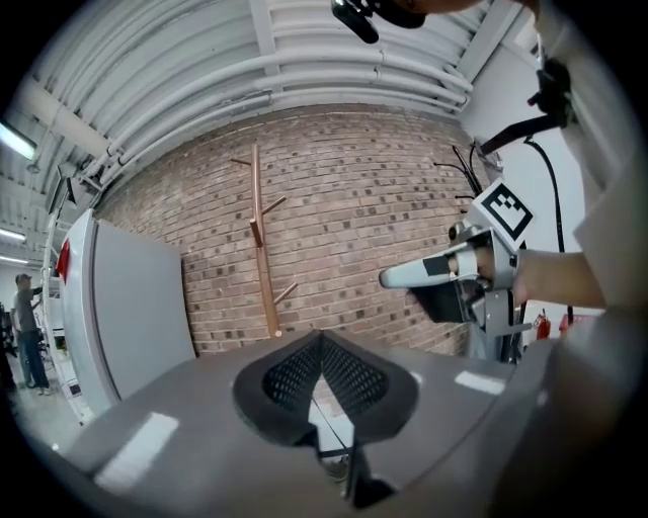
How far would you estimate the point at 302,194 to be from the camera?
812 millimetres

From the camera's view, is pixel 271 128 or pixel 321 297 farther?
pixel 271 128

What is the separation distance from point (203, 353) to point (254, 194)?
94.6 cm

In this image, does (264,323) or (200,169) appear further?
(200,169)

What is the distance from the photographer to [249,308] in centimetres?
72.3

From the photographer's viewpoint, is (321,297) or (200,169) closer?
(321,297)

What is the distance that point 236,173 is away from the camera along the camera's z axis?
2.719 ft

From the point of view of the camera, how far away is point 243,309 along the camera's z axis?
721 mm

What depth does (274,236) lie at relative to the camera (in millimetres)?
775

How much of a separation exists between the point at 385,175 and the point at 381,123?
56.0 centimetres

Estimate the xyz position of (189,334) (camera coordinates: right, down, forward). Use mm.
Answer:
(-736, 425, 626)

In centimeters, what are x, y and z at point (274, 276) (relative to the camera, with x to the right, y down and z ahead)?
(-24.5, 9.7, 74.7)

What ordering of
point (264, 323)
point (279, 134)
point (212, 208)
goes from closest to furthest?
point (264, 323)
point (212, 208)
point (279, 134)

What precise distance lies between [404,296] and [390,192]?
61.1 centimetres

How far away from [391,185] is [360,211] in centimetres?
28.7

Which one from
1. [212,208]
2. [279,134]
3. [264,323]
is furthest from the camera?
[279,134]

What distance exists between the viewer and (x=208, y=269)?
0.74m

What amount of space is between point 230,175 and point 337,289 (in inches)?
38.17

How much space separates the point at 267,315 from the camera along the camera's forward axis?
395 millimetres

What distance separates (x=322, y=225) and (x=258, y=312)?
561mm

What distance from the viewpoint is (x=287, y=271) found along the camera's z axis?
29.59 inches

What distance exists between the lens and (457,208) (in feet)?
2.78

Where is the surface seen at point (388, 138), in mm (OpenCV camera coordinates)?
(483, -891, 912)
